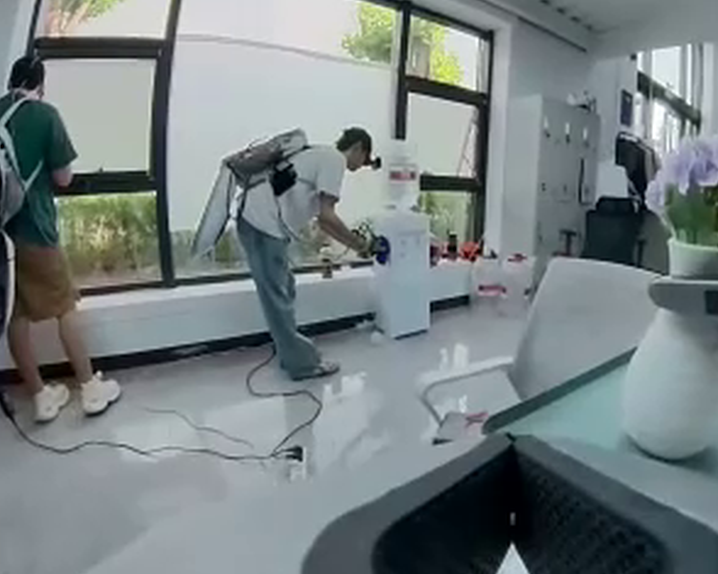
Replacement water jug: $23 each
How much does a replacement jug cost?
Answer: $23
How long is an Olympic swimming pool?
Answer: 50 metres
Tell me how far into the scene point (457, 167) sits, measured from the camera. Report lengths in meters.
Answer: 3.17 meters.
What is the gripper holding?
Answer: Nothing that can be seen
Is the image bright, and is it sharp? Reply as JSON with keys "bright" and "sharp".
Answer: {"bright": true, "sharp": false}
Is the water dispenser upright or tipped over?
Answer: Upright
